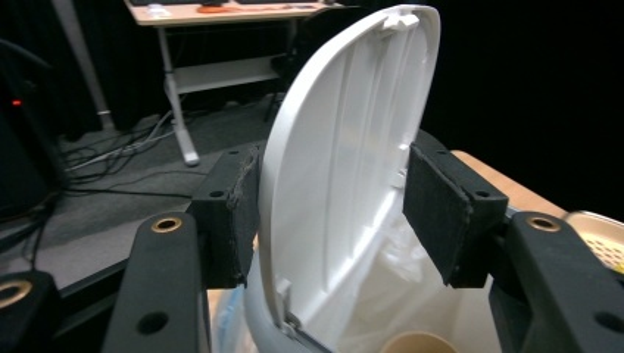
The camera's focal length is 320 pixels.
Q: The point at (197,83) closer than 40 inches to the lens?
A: no
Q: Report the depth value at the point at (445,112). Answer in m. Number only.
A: 1.337
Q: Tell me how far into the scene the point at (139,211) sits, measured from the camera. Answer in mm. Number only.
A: 1476
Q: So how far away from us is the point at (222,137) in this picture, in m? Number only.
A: 2.002
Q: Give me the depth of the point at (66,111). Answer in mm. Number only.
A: 1745
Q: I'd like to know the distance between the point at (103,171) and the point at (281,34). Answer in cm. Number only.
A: 137.2
